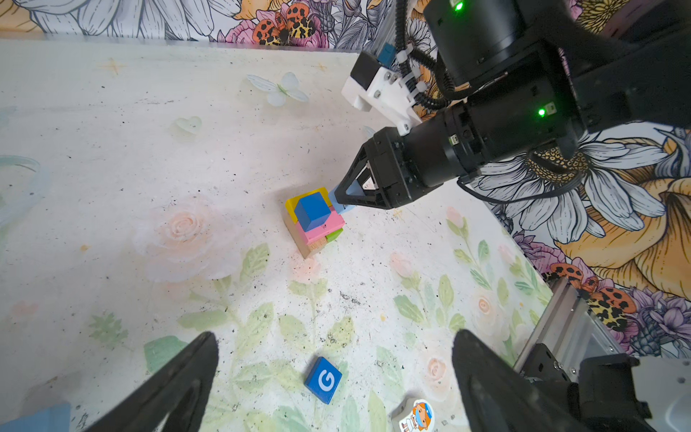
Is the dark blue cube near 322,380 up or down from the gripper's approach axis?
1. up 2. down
2
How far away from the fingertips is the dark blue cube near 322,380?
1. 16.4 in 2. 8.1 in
2
